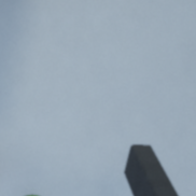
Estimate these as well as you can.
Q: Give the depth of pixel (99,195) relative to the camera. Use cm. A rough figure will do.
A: around 22 cm
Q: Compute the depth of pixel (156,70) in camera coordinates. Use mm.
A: around 173 mm
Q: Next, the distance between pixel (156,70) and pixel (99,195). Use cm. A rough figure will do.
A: around 10 cm
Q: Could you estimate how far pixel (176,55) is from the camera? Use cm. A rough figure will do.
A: around 17 cm
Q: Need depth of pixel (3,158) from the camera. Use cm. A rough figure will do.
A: around 18 cm
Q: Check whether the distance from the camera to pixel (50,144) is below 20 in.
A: yes
